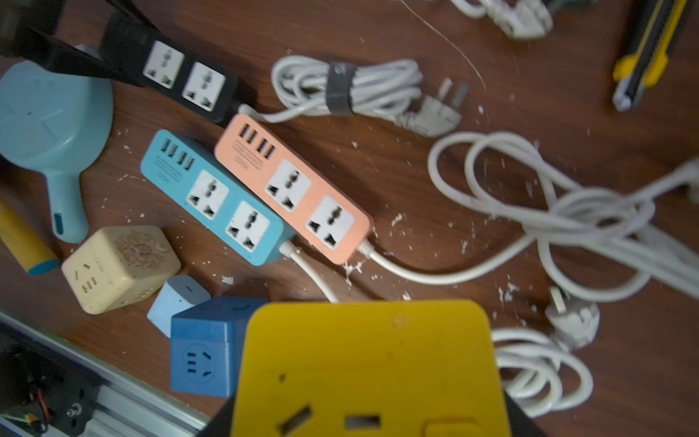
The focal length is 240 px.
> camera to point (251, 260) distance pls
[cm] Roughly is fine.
Roughly 23cm.
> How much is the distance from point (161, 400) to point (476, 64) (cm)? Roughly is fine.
About 47cm, straight-line.
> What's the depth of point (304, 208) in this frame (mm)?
Roughly 222mm from the viewpoint.
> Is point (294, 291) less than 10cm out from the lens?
No
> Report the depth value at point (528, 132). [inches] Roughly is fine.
Around 9in.
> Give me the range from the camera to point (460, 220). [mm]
Roughly 232mm.
